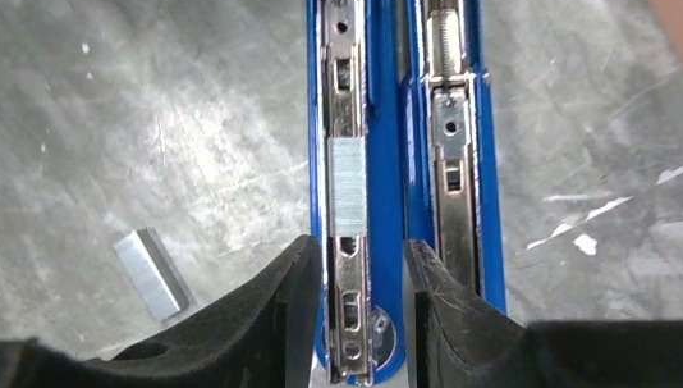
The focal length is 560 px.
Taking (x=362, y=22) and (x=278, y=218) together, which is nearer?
(x=362, y=22)

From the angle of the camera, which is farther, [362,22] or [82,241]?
[82,241]

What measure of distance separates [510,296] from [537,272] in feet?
0.045

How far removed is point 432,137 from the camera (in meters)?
0.180

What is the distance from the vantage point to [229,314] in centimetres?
9.5

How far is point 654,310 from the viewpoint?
0.654 feet

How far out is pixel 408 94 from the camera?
0.632ft

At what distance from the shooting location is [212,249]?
0.226 m

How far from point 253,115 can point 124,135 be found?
54 mm

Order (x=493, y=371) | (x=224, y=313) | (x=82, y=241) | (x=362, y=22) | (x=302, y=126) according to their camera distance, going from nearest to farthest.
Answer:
1. (x=493, y=371)
2. (x=224, y=313)
3. (x=362, y=22)
4. (x=302, y=126)
5. (x=82, y=241)

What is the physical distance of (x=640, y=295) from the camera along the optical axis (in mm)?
199

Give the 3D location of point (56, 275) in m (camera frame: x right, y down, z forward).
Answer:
(-0.118, 0.034, 0.239)

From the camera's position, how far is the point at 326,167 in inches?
7.36

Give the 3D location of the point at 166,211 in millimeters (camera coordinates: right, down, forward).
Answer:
(-69, 7, 227)

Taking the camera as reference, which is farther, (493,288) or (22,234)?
(22,234)

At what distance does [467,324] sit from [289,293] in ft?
0.121

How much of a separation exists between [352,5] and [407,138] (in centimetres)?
4.9

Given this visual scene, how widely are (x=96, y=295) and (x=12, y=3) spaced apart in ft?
0.401

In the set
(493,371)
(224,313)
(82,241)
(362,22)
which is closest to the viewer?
(493,371)

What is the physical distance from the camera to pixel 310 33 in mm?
194

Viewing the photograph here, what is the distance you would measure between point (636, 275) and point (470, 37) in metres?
0.108

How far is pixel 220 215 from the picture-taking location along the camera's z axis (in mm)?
224

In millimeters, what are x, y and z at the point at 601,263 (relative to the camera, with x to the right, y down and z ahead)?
(97, 26, 201)
